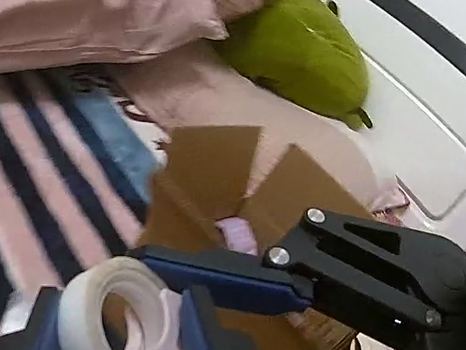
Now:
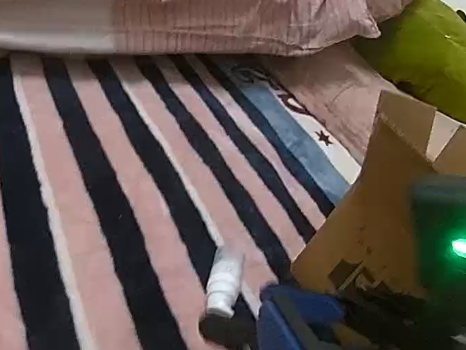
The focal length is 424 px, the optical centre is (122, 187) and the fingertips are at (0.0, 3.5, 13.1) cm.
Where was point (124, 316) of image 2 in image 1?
out of view
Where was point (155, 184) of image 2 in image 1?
out of view
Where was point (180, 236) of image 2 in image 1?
out of view
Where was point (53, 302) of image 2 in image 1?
out of view
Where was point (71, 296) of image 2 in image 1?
out of view
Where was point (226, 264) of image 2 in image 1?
[15, 311]
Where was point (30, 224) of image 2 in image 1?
out of view
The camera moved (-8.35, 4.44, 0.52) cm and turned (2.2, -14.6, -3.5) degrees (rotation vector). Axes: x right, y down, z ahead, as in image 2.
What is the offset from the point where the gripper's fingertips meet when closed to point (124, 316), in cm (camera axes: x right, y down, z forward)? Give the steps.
Match in image 1: out of view, so can't triangulate
Estimated depth ≈ 26.3 cm
Right of the camera ≈ 0.1 cm
Down from the camera ≈ 8.2 cm
From the fingertips = (right, down, depth) - fingertips = (0.1, 8.2, 26.3) - (0.0, 3.5, 13.1) = (0.1, 4.7, 13.2) cm
If I closed now, would that point be between the fingertips? no
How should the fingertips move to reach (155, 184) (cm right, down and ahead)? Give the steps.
Match in image 1: out of view, so can't triangulate
Estimated depth ≈ 37.5 cm
Right of the camera = (x - centre x) × depth / focal length = (155 - 122) × 37.5 / 424 = 2.9 cm
Down from the camera = (y - centre y) × depth / focal length = (184 - 187) × 37.5 / 424 = -0.3 cm
From the fingertips = (right, down, depth) - fingertips = (2.9, -0.3, 37.5) - (0.0, 3.5, 13.1) = (2.9, -3.8, 24.4) cm
If I closed now, would that point be between the fingertips? no
